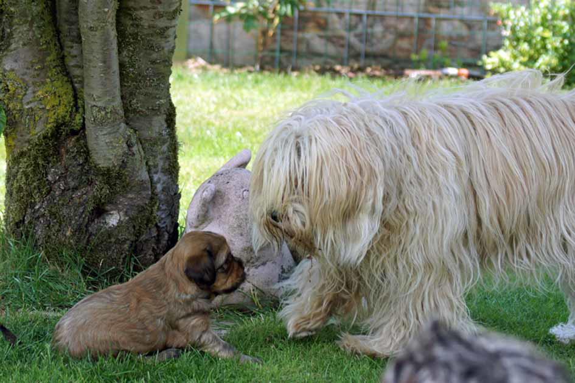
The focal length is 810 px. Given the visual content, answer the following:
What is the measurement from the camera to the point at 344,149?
11.5 ft

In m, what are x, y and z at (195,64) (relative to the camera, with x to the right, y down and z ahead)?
(-1.47, -2.02, 12.89)

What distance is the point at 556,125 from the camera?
12.7 feet

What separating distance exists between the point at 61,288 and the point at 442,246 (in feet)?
7.28

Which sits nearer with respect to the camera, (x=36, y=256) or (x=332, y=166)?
(x=332, y=166)

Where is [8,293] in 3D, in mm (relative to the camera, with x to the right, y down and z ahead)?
(-1602, 583, 4641)

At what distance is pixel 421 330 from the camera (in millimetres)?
3814

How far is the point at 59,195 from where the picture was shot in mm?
4609

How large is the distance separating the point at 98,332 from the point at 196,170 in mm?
3448

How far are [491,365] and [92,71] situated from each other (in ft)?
11.0

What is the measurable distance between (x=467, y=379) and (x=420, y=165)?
7.20 ft

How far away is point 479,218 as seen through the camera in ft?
12.3

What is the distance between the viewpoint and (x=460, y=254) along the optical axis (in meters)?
3.75

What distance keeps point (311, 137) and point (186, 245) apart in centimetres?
89

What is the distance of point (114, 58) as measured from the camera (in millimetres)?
4379

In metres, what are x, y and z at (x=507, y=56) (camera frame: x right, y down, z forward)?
(2.98, -1.82, 10.94)

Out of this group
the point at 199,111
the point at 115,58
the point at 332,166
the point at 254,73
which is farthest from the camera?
the point at 254,73

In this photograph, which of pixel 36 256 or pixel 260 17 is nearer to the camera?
pixel 36 256

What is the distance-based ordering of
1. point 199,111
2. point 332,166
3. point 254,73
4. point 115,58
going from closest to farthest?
point 332,166, point 115,58, point 199,111, point 254,73

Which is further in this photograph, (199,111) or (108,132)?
(199,111)

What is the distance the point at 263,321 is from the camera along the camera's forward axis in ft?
14.7

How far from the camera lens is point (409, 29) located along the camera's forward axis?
13.2 m

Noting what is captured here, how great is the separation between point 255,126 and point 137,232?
423 centimetres
